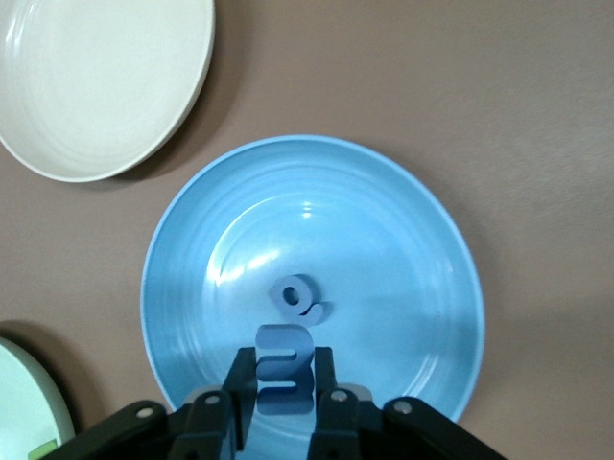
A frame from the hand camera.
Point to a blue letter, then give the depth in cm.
<301, 375>, 14.3 cm
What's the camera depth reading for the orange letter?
I can't answer that: there isn't an orange letter in the photo.
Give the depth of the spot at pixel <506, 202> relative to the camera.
The distance from the camera to the spot at pixel <506, 202> is 20.0 cm.
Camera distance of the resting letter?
Measured from the camera, the resting letter is 21.8 cm away.
